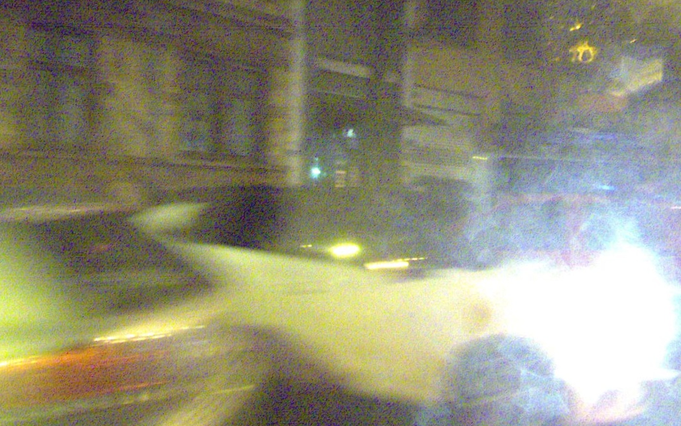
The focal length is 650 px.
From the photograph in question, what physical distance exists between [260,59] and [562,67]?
12.7 m

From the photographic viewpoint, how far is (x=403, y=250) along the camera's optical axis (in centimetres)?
406

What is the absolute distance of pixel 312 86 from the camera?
14557mm

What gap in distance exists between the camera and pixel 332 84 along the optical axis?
51.4 feet

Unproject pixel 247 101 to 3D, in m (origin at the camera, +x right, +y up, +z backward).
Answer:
(-2.18, 2.51, -15.13)

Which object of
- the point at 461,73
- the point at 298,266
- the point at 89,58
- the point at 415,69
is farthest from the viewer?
the point at 461,73

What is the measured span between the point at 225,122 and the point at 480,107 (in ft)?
29.4

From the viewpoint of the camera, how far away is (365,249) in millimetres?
4246

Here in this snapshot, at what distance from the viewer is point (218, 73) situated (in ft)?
43.3

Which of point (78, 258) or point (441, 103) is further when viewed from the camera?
point (441, 103)

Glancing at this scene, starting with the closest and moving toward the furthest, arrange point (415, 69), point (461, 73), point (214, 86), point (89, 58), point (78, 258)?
point (78, 258)
point (89, 58)
point (214, 86)
point (415, 69)
point (461, 73)

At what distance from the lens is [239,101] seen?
15489mm

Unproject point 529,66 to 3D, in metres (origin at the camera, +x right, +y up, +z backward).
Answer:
(5.97, 4.47, -20.95)

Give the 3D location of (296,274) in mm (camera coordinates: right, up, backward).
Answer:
(-286, -387, -4264)

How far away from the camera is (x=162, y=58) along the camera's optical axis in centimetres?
1212

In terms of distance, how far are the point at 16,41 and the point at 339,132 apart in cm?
781

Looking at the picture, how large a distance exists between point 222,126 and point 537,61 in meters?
12.5

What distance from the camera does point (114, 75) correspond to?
11.4m

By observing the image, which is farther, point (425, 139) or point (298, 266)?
point (425, 139)

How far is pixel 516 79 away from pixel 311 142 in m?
8.84

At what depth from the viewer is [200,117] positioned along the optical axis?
16761 millimetres

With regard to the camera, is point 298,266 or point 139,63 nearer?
point 298,266

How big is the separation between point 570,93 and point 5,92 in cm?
1854
